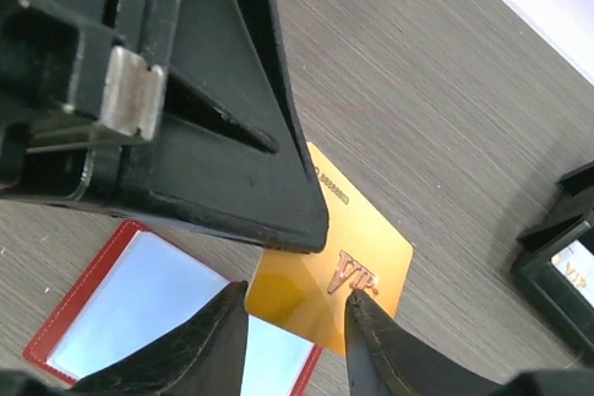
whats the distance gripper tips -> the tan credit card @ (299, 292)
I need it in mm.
6 mm.
